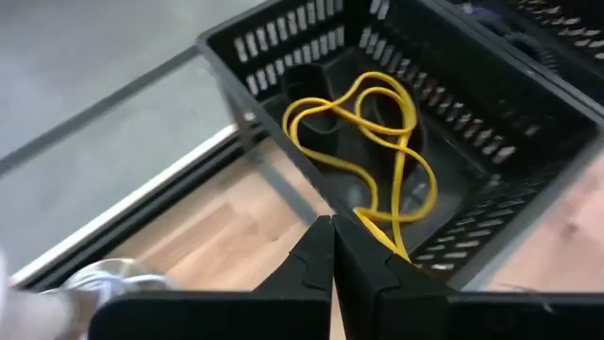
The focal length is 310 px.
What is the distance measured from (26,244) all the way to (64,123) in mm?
545

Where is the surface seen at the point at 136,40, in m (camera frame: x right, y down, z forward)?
(-0.860, -0.681, 1.548)

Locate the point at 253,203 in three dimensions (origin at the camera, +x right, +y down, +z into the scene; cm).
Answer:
(-5.0, 2.9, 29.8)

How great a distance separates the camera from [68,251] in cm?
27.7

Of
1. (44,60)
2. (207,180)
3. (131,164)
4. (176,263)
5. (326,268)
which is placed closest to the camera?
(326,268)

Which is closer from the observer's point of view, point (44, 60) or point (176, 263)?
point (176, 263)

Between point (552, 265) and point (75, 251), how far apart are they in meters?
0.44

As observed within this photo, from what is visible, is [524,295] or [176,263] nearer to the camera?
[524,295]

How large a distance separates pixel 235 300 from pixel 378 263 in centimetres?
4.3

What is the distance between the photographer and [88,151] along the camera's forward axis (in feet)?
4.25

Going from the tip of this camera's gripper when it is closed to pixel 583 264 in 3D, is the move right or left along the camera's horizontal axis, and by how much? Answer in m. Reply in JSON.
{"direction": "right", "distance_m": 0.247}

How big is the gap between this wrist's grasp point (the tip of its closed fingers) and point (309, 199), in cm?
18.8

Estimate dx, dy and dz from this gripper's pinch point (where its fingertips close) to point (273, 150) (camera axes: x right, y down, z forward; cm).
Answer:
(-4.3, -4.3, 21.0)

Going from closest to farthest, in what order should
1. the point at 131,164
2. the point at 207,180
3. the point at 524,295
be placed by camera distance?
1. the point at 524,295
2. the point at 207,180
3. the point at 131,164

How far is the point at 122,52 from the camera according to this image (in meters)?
1.52

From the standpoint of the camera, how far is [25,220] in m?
1.18

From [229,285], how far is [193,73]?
4.531ft

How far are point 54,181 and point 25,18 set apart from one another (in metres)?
1.09

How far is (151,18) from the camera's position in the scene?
1606 millimetres

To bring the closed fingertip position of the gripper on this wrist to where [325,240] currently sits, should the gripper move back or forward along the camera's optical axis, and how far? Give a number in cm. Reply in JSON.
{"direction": "back", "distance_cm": 2.6}

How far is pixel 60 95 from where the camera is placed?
1.43 m

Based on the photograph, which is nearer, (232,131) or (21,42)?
(232,131)

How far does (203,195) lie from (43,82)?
5.610ft

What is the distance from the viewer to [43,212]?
46.64 inches

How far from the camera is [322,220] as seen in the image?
102 mm

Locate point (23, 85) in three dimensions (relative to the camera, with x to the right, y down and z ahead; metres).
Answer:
(-1.365, -0.427, 1.468)

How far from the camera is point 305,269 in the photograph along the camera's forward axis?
0.218 feet
